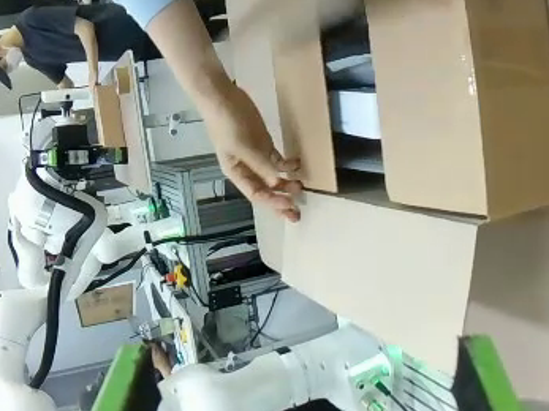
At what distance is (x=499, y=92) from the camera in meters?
0.405

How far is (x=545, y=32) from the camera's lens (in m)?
0.425

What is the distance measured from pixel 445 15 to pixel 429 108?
7.7cm

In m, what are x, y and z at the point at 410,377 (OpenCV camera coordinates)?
(0.165, 0.208, 0.667)

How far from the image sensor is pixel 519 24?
409 millimetres

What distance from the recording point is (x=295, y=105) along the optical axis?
2.041 feet

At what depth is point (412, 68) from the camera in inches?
17.74

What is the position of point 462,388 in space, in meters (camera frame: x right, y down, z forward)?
(0.045, 0.044, 0.130)

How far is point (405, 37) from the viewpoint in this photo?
44.8cm

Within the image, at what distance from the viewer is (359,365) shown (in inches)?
26.78

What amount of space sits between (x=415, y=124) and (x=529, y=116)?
9.4 cm

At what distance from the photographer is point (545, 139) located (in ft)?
1.427

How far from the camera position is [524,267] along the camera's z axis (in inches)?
22.05

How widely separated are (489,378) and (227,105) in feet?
1.569

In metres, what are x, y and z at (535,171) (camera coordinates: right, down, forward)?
(0.211, -0.026, 0.434)
